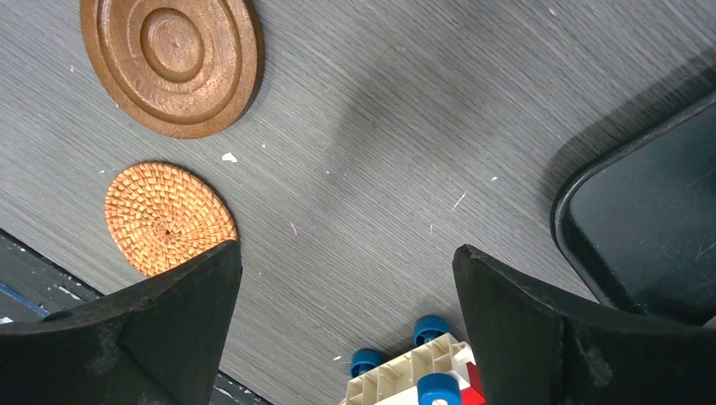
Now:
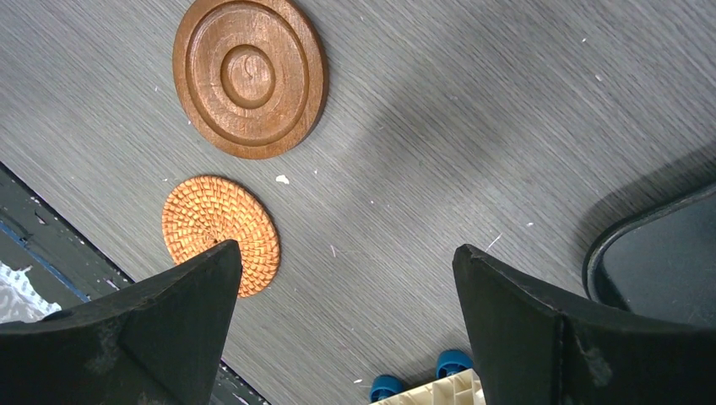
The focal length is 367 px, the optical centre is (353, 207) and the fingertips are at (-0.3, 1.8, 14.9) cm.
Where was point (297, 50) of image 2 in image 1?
[222, 9]
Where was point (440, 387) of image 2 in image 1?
[418, 355]
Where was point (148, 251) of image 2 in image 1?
[97, 250]
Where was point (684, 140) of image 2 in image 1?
[643, 73]
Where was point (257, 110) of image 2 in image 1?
[189, 84]
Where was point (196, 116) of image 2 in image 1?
[122, 97]
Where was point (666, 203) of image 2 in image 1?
[629, 142]
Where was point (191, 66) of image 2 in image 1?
[105, 38]
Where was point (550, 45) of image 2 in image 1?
out of view
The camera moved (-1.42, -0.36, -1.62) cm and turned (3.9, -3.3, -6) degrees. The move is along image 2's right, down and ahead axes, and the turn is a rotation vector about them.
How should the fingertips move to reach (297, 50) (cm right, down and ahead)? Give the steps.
In image 1: (222, 9)
Lens distortion: small
Without the rotation = (222, 9) rotated by (-3.9, 3.3, 6) degrees = (268, 32)
Disparity in x = 268 - 297 = -29 px
Pixels from centre = 268 - 353 = -85 px
Depth = (focal length × move right - pixels from centre × move ahead) / disparity = (367 × (-1.42) - (-85) × (-1.62)) / (-29) = (-521.14 - 137.7) / (-29) = -658.84 / (-29) = 22.7 cm
Right of the camera = (x - centre x) × depth / focal length = (297 - 353) × 22.7 / 367 = -3.5 cm
Down from the camera = (y - centre y) × depth / focal length = (50 - 207) × 22.7 / 367 = -9.7 cm
From the fingertips = (right, down, depth) - fingertips = (-3.5, -9.7, 22.7) - (-0.3, 1.8, 14.9) = (-3.2, -11.5, 7.8) cm
Is that point where the fingertips would close? no
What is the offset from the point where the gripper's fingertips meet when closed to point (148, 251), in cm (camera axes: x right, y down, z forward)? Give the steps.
In image 1: (97, 250)
Lens distortion: small
Without the rotation = (97, 250) rotated by (-3.9, 3.3, 6) degrees = (121, 248)
Disparity in x = 121 - 148 = -27 px
Pixels from centre = 121 - 353 = -232 px
Depth = (focal length × move right - pixels from centre × move ahead) / disparity = (367 × (-1.42) - (-232) × (-1.62)) / (-27) = (-521.14 - 375.84) / (-27) = -896.98 / (-27) = 33.2 cm
Right of the camera ≈ -18.8 cm
Down from the camera ≈ 4.0 cm
From the fingertips = (right, down, depth) - fingertips = (-18.8, 4.0, 33.2) - (-0.3, 1.8, 14.9) = (-18.5, 2.2, 18.3) cm
Is that point where the fingertips would close? no
